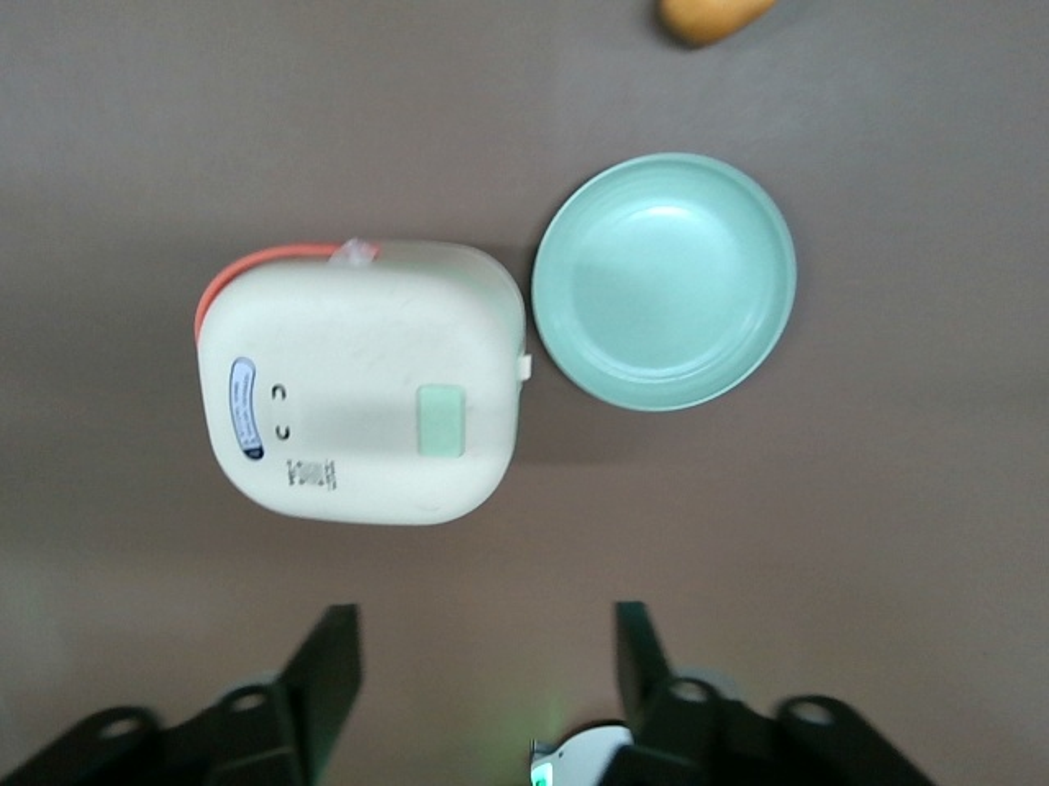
In a smallest-to-largest lineup, would putting the pale green button located at 443,402 before the pale green plate located at 664,279 be a mistake? Answer: no
When grasped by the same hand, would the pale green button located at 443,402 stick out further from the fingers than the pale green plate located at 664,279? Answer: no
